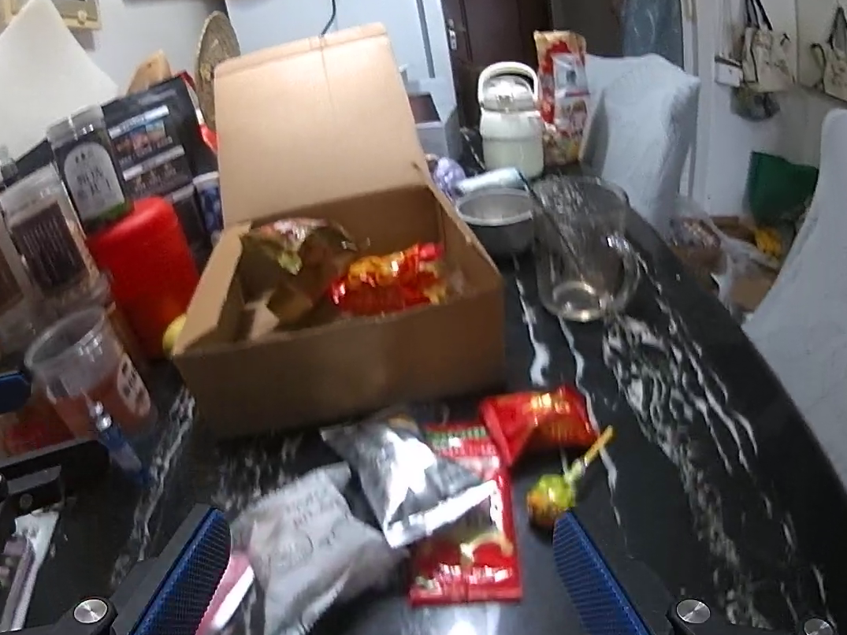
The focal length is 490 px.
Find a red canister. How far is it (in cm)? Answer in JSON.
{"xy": [146, 256], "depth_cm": 41.2}
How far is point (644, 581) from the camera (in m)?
0.081
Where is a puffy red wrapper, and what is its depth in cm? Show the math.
Position in the image: (526, 423)
Edge pixels: (490, 435), (587, 411)
Span in pixels = sqrt((587 - 490)^2 + (435 - 411)^2) = 100 px
Actual span ≈ 6.7 cm
Distance = focal length * actual span / span in pixels = 490 * 6.7 / 100 = 32.8 cm
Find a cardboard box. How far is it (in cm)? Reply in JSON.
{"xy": [316, 128], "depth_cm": 49.7}
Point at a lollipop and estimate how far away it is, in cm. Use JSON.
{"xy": [552, 498], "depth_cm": 25.6}
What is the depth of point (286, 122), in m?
0.499
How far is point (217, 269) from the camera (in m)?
0.404
